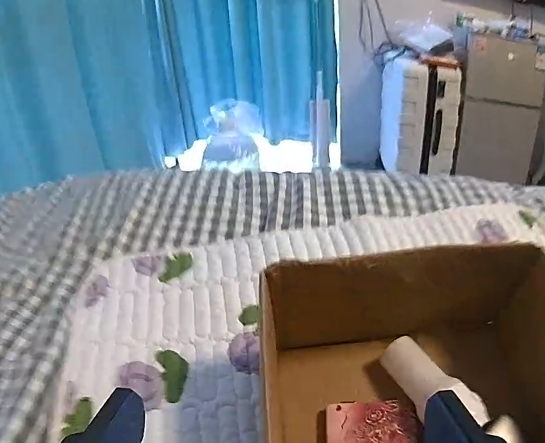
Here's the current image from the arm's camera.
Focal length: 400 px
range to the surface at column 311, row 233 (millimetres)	434
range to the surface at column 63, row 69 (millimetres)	1204
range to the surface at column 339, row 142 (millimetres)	2118
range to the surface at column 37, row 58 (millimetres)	1057
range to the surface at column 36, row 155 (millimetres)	1123
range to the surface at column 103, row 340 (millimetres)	321
